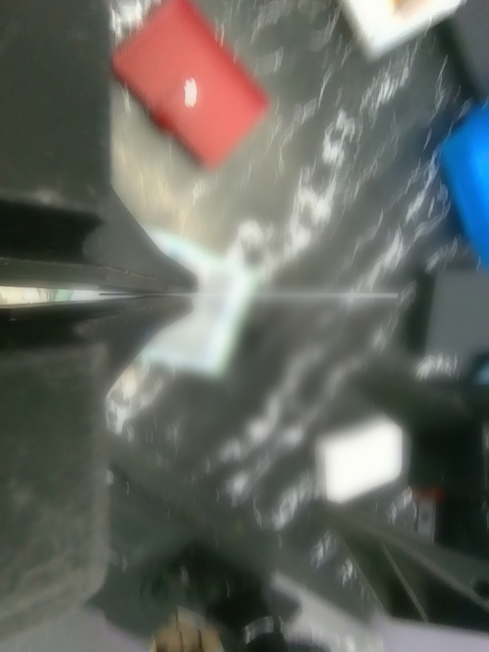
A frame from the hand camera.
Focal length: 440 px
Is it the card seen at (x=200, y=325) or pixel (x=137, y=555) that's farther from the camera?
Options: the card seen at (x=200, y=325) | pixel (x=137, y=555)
pixel (x=137, y=555)
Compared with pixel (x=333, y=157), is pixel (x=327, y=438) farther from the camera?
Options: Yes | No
Yes
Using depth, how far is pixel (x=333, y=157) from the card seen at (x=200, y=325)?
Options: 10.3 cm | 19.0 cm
19.0 cm
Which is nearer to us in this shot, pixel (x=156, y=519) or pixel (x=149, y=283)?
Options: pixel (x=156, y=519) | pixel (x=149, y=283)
pixel (x=149, y=283)
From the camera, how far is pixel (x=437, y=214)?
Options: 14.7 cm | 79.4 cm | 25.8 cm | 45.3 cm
45.3 cm
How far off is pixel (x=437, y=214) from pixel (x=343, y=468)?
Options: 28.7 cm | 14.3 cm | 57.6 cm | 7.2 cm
28.7 cm
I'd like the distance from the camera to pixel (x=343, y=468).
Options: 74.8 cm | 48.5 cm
48.5 cm
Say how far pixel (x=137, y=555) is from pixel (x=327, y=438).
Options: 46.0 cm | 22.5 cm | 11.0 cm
22.5 cm
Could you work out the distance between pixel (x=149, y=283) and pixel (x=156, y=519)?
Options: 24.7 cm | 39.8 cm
39.8 cm
